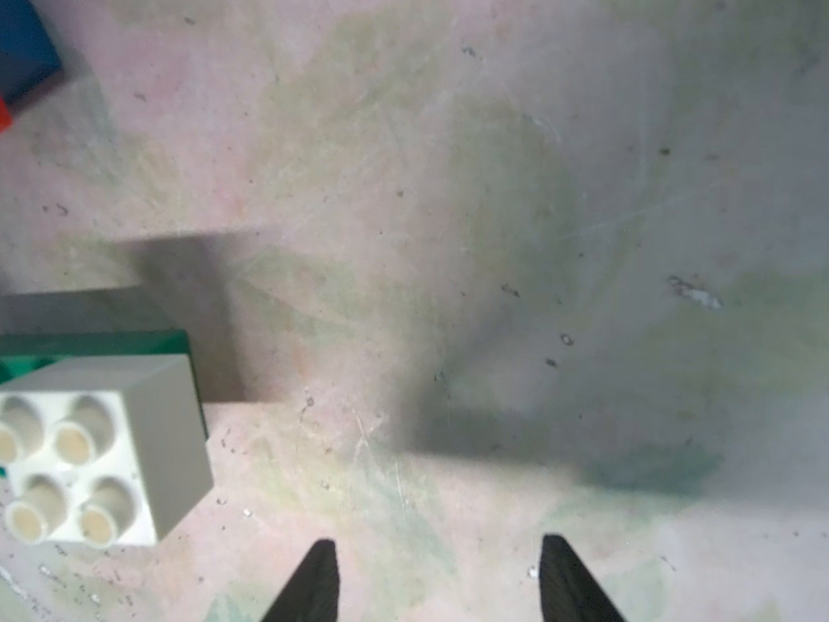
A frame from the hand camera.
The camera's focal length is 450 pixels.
Report fingertip-to-white brick at [96, 446] range. I need it in centimeters.
~6.7 cm
